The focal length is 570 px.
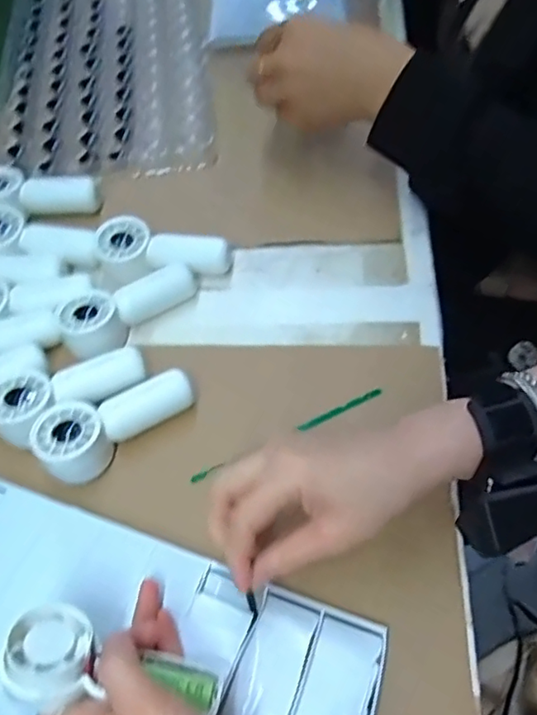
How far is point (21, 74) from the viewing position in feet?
2.216

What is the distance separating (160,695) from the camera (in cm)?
24.4

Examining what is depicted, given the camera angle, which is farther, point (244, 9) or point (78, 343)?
point (244, 9)

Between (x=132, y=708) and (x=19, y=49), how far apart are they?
72.9 centimetres

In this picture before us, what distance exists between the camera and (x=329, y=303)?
46.5 cm

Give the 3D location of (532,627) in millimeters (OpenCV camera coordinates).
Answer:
(210, 215, 439)

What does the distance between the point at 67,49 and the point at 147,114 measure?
0.552ft

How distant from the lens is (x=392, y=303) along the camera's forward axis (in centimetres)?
46.1

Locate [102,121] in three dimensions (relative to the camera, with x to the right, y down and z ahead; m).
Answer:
(-0.171, -0.239, 0.616)

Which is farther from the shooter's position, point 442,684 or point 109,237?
point 109,237

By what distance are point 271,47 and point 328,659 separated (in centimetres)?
47.6

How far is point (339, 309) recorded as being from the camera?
1.515 feet

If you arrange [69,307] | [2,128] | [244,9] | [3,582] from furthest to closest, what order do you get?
[244,9] → [2,128] → [69,307] → [3,582]

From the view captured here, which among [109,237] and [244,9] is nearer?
[109,237]

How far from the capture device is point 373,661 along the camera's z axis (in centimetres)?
30.5

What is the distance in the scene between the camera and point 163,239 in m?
0.485

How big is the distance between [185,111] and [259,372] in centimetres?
32.8

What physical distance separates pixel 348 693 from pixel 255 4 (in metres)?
0.780

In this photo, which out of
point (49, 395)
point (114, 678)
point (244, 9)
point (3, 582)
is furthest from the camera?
point (244, 9)

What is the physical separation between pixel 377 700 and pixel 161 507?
0.183 metres

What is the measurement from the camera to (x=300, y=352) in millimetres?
444

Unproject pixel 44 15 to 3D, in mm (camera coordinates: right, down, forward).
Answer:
(-273, -412, 740)

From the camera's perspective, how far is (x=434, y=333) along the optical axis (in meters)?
0.439
